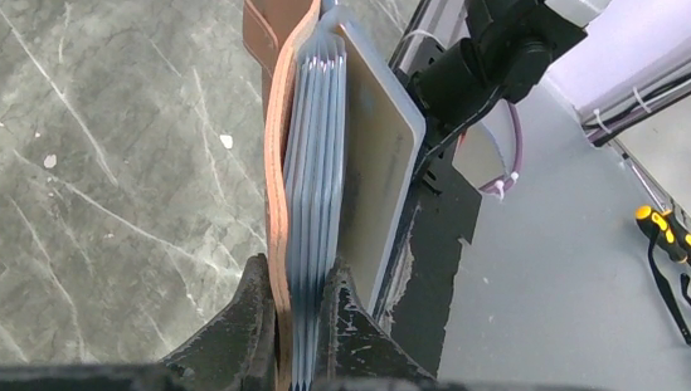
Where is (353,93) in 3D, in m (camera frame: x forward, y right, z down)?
(0.143, 0.002, -0.026)

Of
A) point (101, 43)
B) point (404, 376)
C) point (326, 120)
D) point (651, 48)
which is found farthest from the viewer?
point (651, 48)

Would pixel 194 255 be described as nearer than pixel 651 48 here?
Yes

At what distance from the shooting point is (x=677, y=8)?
672 mm

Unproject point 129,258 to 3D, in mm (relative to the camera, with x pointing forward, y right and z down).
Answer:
(265, -107, 31)

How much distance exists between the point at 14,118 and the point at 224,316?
22.3 centimetres

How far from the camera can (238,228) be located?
315 millimetres

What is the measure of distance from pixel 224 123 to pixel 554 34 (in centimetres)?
24.8

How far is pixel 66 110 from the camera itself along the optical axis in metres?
0.281

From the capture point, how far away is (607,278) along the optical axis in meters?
0.582

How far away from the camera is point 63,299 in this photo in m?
0.237

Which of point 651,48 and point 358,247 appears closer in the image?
point 358,247

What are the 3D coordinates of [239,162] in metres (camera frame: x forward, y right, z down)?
(0.339, -0.066, -0.020)

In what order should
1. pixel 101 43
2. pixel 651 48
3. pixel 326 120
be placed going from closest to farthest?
pixel 326 120 < pixel 101 43 < pixel 651 48

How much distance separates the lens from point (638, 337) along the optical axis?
1.854 ft

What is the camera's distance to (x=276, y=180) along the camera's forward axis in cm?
11.6

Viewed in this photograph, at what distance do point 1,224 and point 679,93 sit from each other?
0.734 m

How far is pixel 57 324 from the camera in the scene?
230 mm

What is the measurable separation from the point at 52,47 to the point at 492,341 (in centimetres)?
35.0

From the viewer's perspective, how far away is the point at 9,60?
0.274 m

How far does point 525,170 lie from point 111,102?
42.7cm

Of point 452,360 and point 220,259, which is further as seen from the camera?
point 452,360

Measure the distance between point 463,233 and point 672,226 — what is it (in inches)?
17.44
